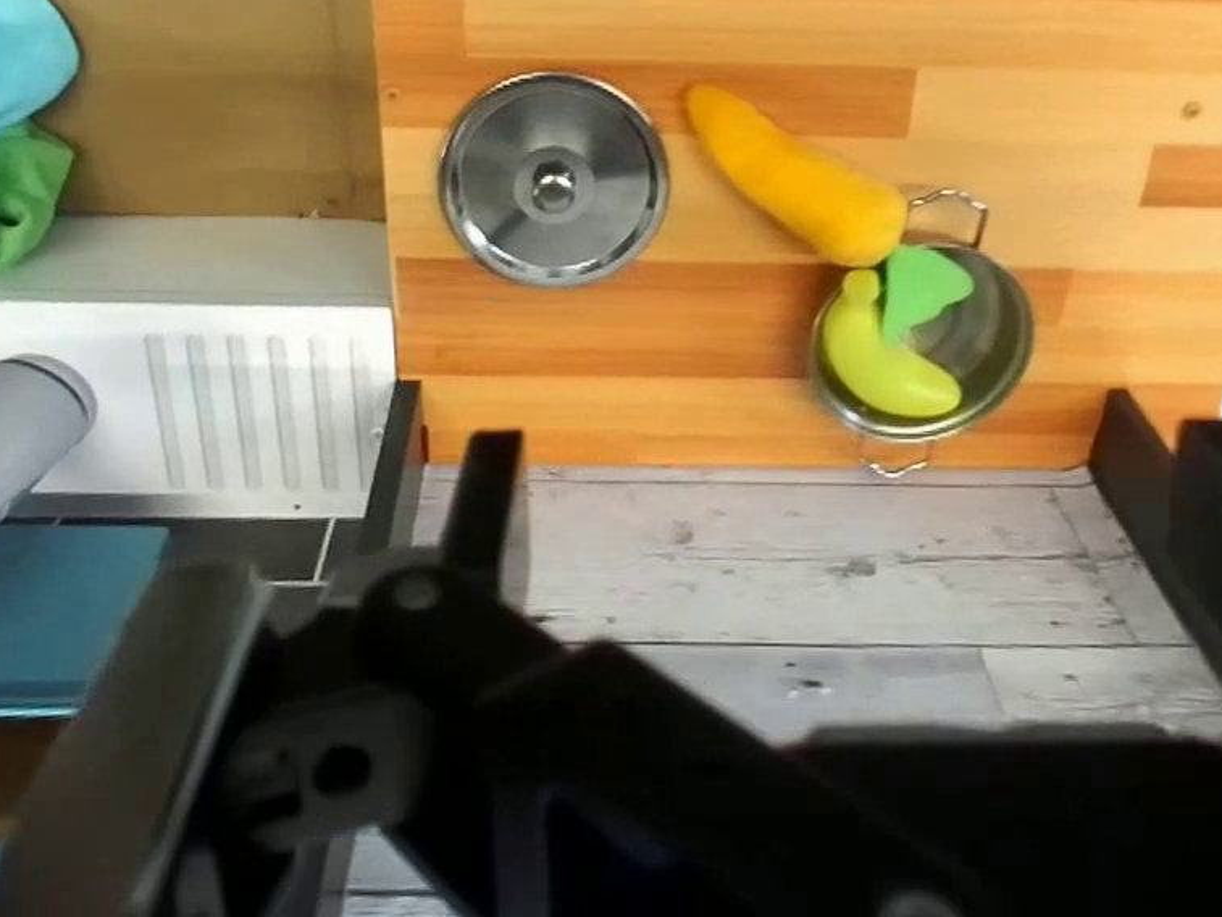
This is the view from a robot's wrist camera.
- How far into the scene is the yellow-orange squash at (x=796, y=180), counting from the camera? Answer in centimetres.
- 46.6 centimetres
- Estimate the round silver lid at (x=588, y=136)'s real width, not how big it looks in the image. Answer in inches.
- 3.8 inches
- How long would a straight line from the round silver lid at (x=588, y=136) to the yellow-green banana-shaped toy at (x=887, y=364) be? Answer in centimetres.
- 15.9 centimetres
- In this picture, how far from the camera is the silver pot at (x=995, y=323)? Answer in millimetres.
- 519 millimetres
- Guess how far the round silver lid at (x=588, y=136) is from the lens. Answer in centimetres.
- 48.9 centimetres
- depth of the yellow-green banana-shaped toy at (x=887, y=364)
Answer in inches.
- 20.0 inches
